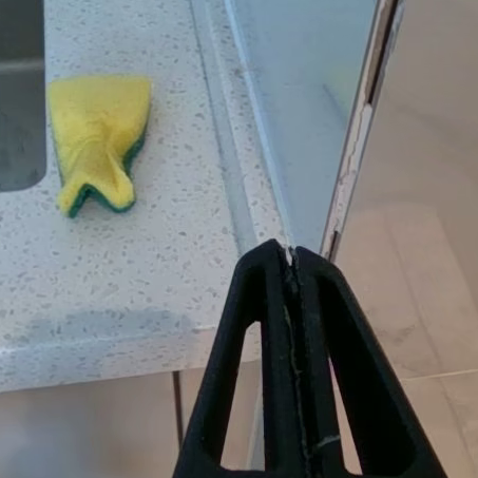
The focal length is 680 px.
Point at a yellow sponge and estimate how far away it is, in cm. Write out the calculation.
Pixel: (96, 104)
Endpoints: (55, 146), (140, 146)
Apparent size = 140 - 55 = 85 px
Actual size ~ 4.7 cm
Distance = focal length * actual size / apparent size = 680 * 4.7 / 85 = 37.6 cm
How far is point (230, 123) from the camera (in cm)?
36.1
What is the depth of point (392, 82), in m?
0.19
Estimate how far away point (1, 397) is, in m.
0.37
